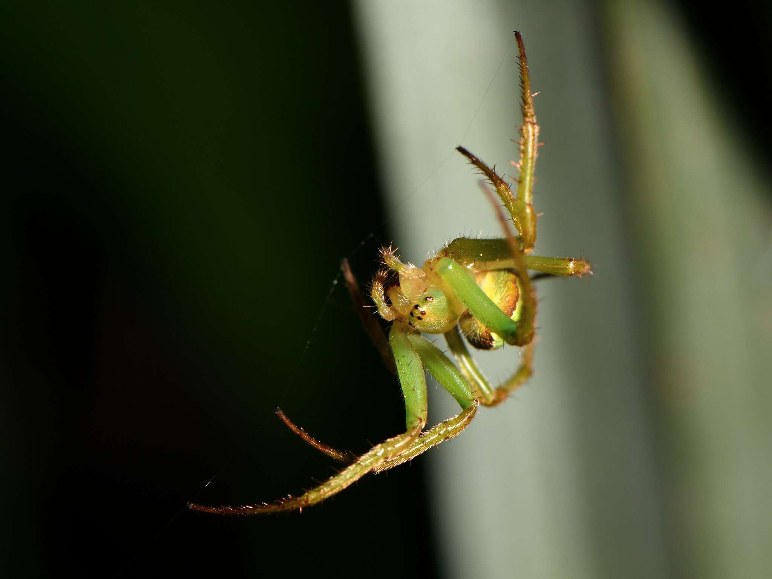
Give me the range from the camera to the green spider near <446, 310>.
Approximately 2 centimetres.
